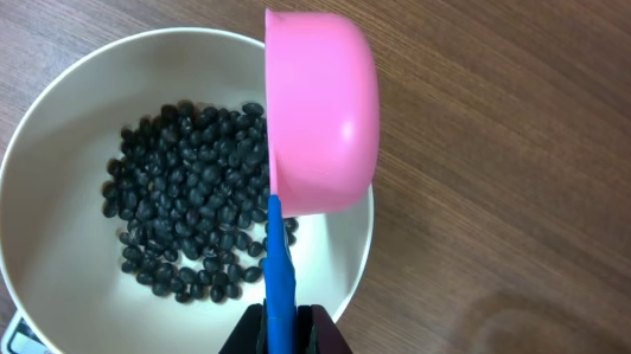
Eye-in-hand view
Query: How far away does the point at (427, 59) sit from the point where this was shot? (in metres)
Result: 0.310
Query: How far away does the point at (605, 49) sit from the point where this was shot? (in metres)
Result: 0.336
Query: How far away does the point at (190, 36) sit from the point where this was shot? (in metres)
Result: 0.179
